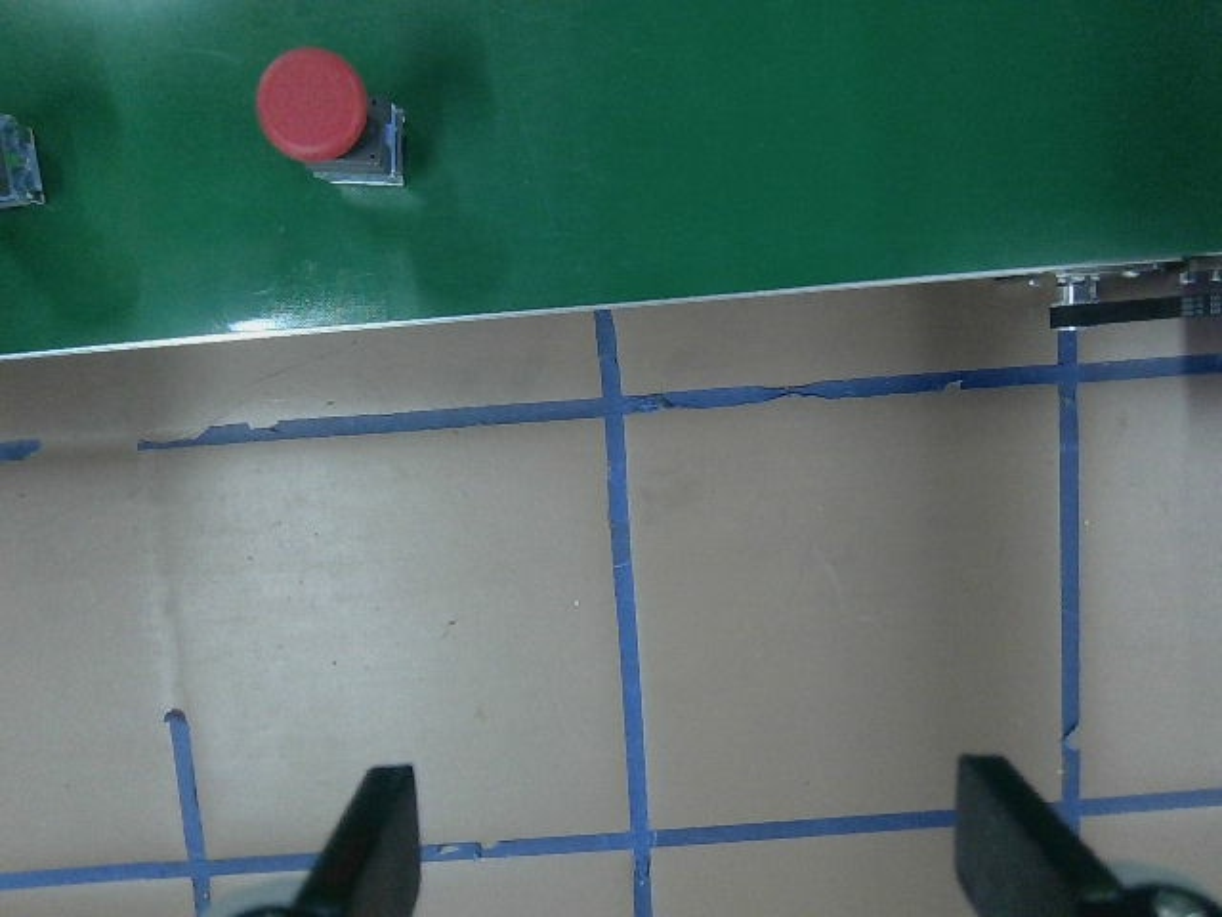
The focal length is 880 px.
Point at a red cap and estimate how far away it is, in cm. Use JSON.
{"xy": [312, 104], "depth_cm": 31.1}
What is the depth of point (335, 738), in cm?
48.0
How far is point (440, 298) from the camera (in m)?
0.381
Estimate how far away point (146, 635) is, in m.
0.472
